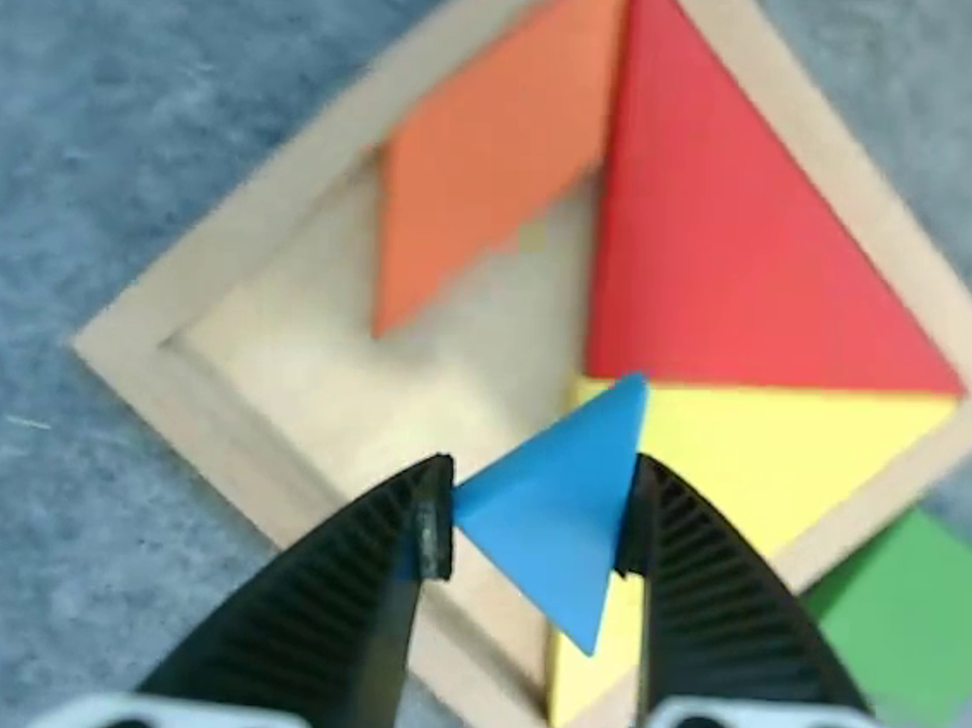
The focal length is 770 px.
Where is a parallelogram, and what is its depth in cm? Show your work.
Position in the image: (483, 148)
Edges: (449, 76), (552, 198)
Size in pixels = √((552 - 449)² + (198 - 76)²) = 160 px
Actual size ≈ 2.5 cm
Depth = focal length × actual size / size in pixels = 770 × 2.5 / 160 = 12.0 cm
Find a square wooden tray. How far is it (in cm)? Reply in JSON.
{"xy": [304, 361], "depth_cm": 13.8}
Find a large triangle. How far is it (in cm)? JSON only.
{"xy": [715, 251], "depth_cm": 13.1}
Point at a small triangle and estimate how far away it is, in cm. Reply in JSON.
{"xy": [552, 531], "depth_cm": 11.2}
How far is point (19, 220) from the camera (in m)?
0.132
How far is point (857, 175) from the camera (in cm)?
13.1
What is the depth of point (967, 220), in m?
0.143
